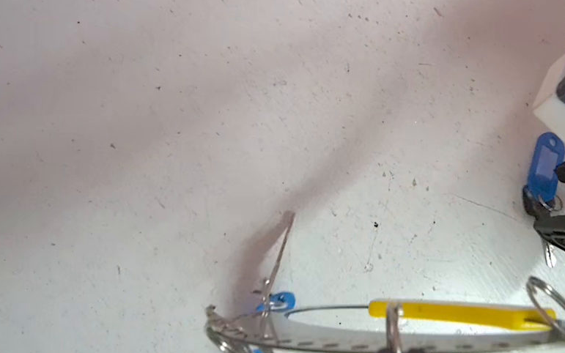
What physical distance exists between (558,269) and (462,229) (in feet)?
0.246

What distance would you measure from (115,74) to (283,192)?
0.108m

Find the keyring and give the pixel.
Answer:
[396, 336]

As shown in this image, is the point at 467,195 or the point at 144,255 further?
the point at 467,195

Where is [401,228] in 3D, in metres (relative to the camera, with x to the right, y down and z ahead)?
(0.074, 0.029, 0.298)

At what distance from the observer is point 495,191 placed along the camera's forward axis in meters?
0.308

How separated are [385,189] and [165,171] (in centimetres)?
12.4

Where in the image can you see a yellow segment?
(458, 313)

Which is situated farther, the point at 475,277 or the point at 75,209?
the point at 475,277

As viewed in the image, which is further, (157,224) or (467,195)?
(467,195)

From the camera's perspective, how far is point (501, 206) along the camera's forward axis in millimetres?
308

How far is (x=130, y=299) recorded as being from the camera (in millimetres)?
279

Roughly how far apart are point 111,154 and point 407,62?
17.8 cm

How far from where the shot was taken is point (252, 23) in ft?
0.987

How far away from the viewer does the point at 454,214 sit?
30.3 centimetres

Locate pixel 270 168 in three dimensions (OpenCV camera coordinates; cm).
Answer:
(-0.4, -0.6, 29.3)

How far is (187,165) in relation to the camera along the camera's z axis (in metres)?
0.288

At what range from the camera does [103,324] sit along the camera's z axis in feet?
0.907

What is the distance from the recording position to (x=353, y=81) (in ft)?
0.999
